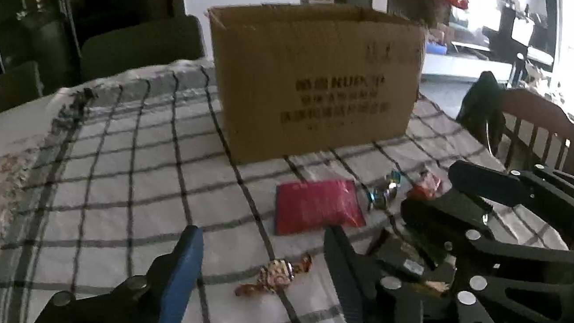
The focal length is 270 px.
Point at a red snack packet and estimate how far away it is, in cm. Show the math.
Position in the image: (306, 207)
Edge pixels: (275, 210), (357, 200)
Span in the image = sqrt((357 - 275)**2 + (210 - 200)**2) = 83 px
Actual span ~ 7.5 cm
Depth = focal length * actual span / span in the image = 270 * 7.5 / 83 = 24.4 cm
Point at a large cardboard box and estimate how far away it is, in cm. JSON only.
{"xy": [309, 77], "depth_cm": 24.6}
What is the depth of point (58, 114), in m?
0.450
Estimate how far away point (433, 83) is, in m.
2.237
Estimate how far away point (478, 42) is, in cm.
221.4
